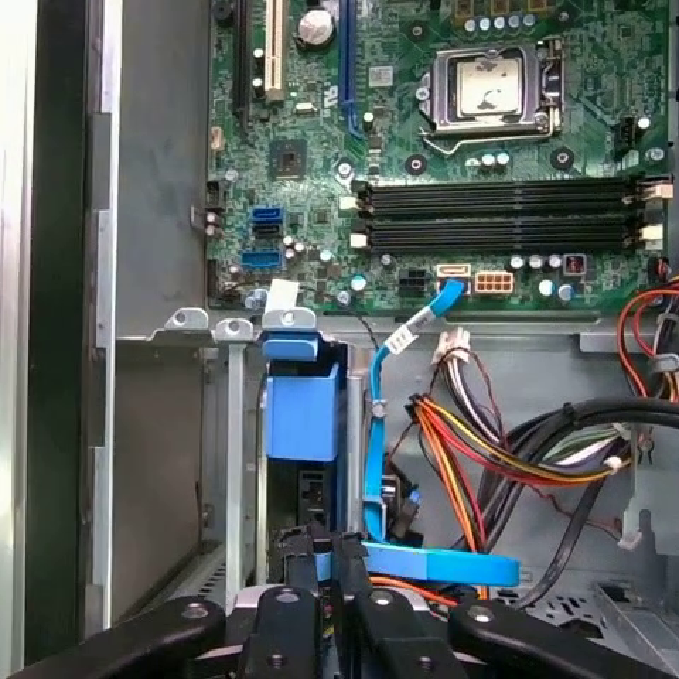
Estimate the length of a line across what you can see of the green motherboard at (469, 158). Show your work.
Real span ≈ 24.1 cm
Edge pixels: (210, 158), (666, 158)
Apparent span = 666 - 210 = 456 px
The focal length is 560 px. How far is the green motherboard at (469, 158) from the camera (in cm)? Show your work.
Depth = focal length * real span / apparent span = 560 * 24.1 / 456 = 29.6 cm
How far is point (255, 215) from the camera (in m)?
0.318
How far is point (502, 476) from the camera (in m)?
0.255
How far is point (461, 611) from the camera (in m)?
0.110
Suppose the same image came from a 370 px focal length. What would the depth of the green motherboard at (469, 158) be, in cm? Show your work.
Depth = focal length * real span / apparent span = 370 * 24.1 / 456 = 19.6 cm
